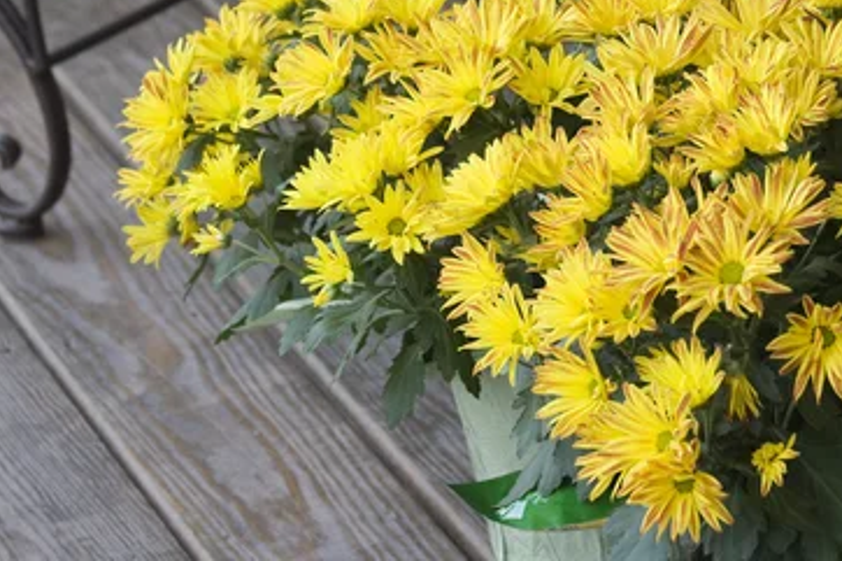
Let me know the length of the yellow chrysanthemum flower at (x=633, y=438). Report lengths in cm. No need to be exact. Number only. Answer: 6
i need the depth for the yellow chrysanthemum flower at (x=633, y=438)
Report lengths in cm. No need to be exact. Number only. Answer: 141
